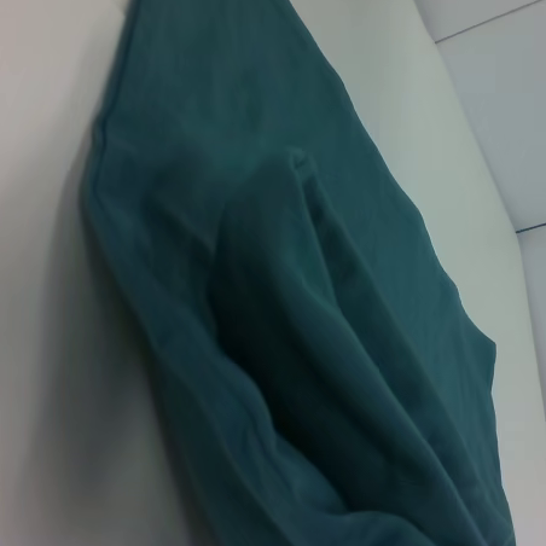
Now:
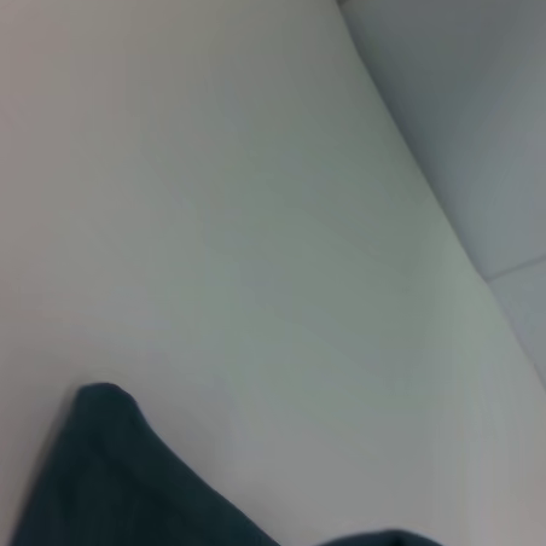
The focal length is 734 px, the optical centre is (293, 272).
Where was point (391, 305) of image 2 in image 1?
[344, 45]
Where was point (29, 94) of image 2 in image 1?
out of view
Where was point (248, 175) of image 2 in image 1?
out of view
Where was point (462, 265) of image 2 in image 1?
[414, 23]
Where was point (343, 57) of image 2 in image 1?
out of view
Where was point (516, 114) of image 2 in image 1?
out of view
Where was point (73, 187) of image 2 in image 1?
out of view
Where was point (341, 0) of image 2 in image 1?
out of view
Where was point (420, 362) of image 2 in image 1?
[371, 108]
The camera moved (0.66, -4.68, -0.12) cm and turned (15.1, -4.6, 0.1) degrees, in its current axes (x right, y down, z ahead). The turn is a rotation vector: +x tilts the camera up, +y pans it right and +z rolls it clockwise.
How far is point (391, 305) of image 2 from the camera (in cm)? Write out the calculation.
In image 1: (344, 45)
Lens distortion: small
Without the rotation = (344, 45) rotated by (-15.1, 4.6, -0.1) degrees = (400, 244)
Parallax in y = 244 − 305 = -61 px
Pixels from centre = 244 − 272 = -28 px
Depth = (focal length × move down − pixels from centre × move ahead) ÷ parallax = (734 × (-4.68) − (-28) × (-0.12)) ÷ (-61) = (-3435.12 − 3.36) ÷ (-61) = -3438.48 ÷ (-61) = 56.4 cm
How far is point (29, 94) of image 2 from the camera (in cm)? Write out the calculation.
In image 1: out of view, so can't triangulate
Estimated depth ≈ 29.1 cm
